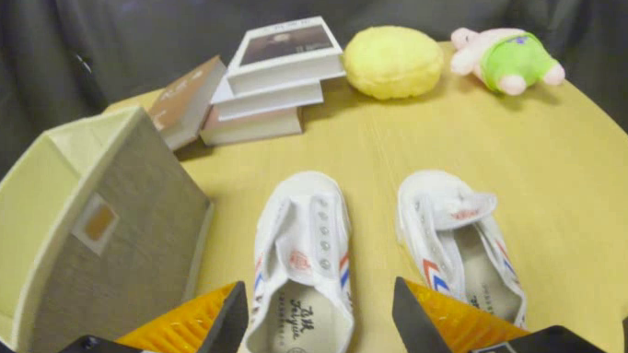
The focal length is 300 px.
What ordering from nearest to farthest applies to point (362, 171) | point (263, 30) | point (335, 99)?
1. point (362, 171)
2. point (335, 99)
3. point (263, 30)

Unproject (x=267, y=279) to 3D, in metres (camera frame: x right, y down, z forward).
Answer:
(-0.034, 0.087, 0.209)

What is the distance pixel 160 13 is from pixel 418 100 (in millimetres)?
789

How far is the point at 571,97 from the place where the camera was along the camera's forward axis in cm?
41.1

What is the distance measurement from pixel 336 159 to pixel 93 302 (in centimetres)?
33.4

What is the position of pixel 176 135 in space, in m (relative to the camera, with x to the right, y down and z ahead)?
(-0.204, -0.068, 0.412)

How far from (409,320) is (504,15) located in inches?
36.28

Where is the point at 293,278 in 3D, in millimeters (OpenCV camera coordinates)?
(-15, 83, 203)

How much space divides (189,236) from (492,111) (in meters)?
0.491

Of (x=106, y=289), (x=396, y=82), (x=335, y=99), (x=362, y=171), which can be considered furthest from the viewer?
(x=335, y=99)

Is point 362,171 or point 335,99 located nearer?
point 362,171

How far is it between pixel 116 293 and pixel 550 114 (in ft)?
2.096

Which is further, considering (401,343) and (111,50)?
(111,50)

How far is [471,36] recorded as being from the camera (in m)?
0.494

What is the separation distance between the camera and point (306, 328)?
203 mm

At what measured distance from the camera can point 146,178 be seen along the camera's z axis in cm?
25.2

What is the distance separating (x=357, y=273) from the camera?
0.878 ft

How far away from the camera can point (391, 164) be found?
37.2 cm

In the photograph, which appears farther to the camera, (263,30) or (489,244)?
(263,30)

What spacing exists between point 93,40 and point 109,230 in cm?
95.0

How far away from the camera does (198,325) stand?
9.9cm

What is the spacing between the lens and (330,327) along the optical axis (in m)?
0.201

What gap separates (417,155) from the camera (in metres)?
0.375
